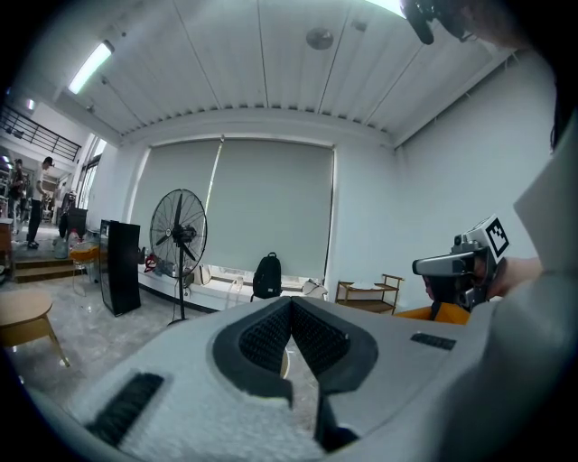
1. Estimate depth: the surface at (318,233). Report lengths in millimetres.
Roughly 1798 mm.
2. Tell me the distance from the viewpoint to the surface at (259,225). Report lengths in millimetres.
The camera is 1766 mm from the surface at (259,225).
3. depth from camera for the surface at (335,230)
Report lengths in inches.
The depth is 65.4 in.
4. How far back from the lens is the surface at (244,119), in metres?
About 1.616 m from the camera.
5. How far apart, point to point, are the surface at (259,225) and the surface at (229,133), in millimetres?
Roughly 1531 mm.
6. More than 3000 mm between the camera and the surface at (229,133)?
No.
